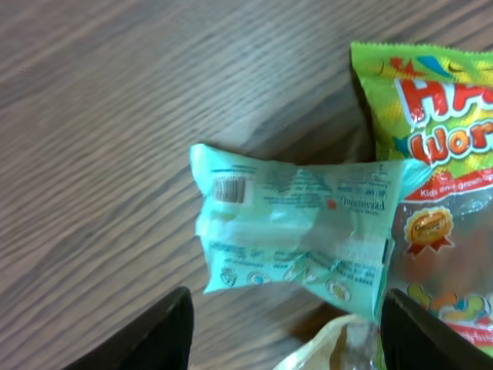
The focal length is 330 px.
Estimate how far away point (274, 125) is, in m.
0.198
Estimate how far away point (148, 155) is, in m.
0.204
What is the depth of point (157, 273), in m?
0.219
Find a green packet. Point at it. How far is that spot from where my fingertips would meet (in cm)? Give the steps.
Where the fingertips would meet: at (284, 306), depth ≈ 9.5 cm
Green packet: at (296, 220), depth ≈ 16.6 cm
Ahead = object depth − fingertip depth = 16.6 − 9.5 = 7.1 cm
Right of the fingertips ≈ 0.5 cm
Down from the fingertips ≈ -1.7 cm
Total distance = √(ahead² + right² + down²) = √(7.1² + 0.5² + (-1.7)²) = 7.3 cm
